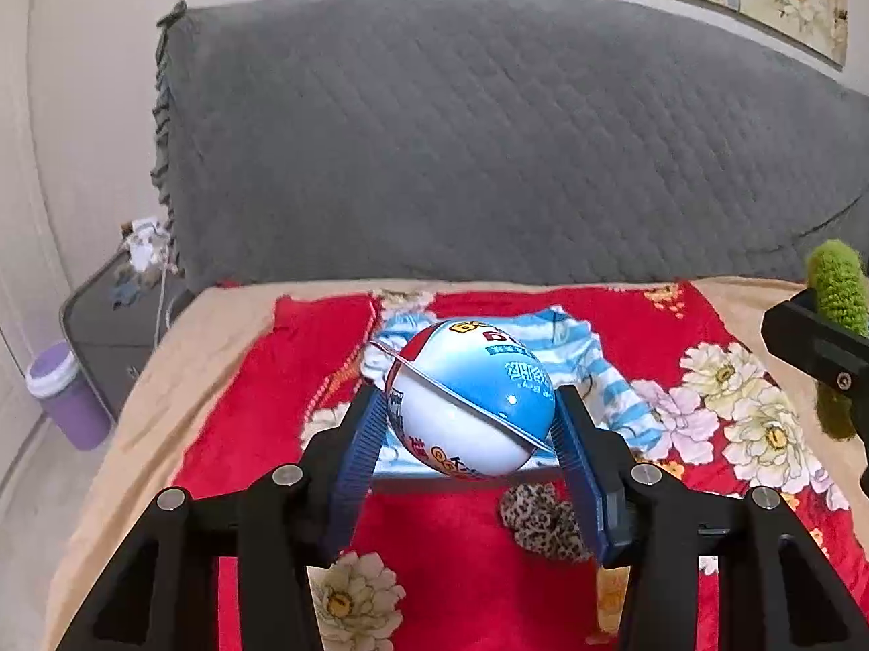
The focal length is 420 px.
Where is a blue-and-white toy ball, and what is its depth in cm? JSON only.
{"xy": [472, 403], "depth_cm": 9.8}
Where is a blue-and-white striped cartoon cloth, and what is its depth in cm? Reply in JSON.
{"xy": [565, 343], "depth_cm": 59.2}
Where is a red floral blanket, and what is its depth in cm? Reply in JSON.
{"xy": [412, 621], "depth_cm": 28.6}
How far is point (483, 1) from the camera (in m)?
0.671
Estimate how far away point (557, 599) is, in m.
0.301
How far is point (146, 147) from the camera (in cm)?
86.8
